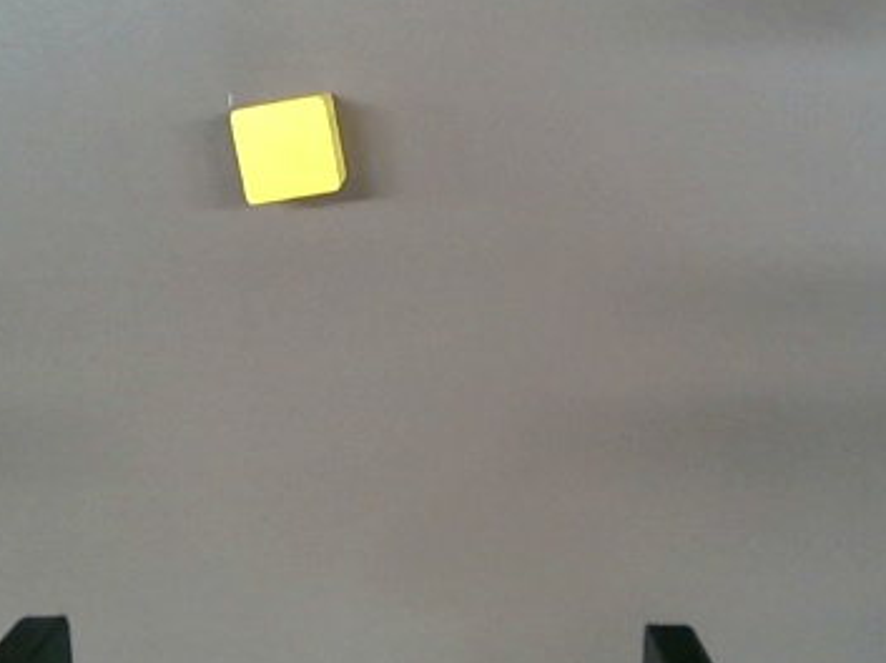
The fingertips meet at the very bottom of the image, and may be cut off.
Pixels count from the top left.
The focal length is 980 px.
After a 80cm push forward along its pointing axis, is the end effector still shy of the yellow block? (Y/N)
N
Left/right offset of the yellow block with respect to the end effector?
left by 5.8cm
